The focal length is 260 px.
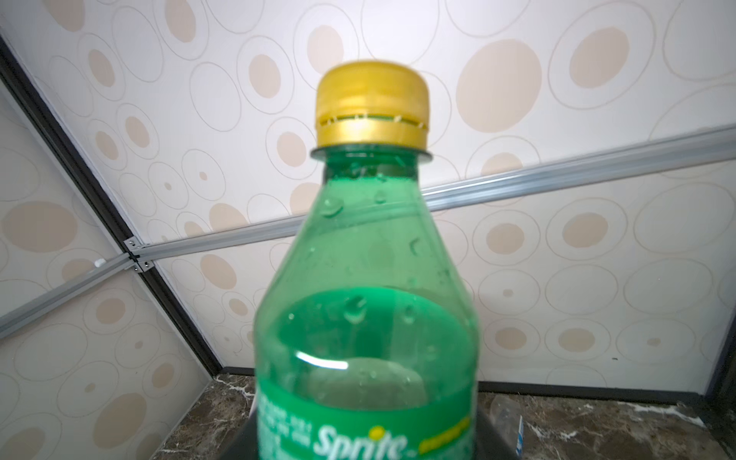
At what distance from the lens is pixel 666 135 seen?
32.6 centimetres

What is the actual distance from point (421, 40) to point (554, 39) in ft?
0.528

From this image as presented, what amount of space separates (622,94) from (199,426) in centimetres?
103.2

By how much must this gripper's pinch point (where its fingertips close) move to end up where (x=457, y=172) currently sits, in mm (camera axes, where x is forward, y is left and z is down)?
(316, -143, -133)

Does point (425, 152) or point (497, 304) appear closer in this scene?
point (425, 152)

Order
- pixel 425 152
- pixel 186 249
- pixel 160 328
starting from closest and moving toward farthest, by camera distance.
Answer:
pixel 425 152 < pixel 186 249 < pixel 160 328

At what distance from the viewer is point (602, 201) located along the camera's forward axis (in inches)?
14.87

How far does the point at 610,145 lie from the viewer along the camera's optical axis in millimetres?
345

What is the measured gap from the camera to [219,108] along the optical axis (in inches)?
18.31

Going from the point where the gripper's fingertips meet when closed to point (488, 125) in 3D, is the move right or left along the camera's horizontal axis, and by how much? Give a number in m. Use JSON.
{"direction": "right", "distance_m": 0.176}

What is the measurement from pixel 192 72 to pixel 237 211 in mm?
250

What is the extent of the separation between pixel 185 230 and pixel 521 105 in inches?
28.76

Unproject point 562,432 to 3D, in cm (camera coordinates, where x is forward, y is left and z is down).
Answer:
(45.2, -34.2, 33.9)

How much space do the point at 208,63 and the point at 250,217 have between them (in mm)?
272

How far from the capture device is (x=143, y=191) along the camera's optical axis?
605 mm

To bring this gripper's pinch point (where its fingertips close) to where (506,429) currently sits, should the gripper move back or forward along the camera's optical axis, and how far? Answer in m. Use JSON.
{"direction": "back", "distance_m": 0.026}

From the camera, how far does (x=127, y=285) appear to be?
67.9cm

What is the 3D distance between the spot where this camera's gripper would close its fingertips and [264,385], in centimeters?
3.7

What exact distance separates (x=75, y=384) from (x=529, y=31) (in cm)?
104.2

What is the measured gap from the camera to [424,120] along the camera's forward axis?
0.088 m

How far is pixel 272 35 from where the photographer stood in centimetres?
39.0

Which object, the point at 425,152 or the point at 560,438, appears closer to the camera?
the point at 425,152

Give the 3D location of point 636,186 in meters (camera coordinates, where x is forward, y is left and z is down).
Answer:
(0.358, -0.375, -0.054)

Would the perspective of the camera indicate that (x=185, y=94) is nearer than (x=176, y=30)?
No

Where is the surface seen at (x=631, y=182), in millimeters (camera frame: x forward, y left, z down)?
(358, -368, -59)

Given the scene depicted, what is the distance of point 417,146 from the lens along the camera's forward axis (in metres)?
0.085

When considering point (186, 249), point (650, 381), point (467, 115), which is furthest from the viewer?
point (186, 249)
